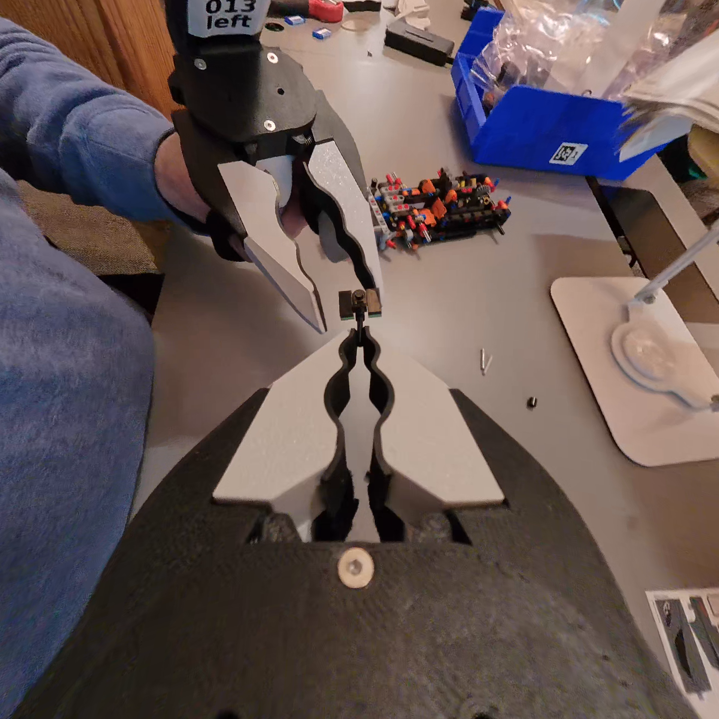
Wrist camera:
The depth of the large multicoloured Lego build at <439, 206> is 14 inches.
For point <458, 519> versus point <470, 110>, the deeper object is point <470, 110>.
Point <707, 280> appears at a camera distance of 17 inches.
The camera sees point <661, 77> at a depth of 12 inches.
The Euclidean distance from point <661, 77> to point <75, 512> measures 24 inches.
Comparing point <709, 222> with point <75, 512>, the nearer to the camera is point <75, 512>.
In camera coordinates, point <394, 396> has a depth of 4 inches.
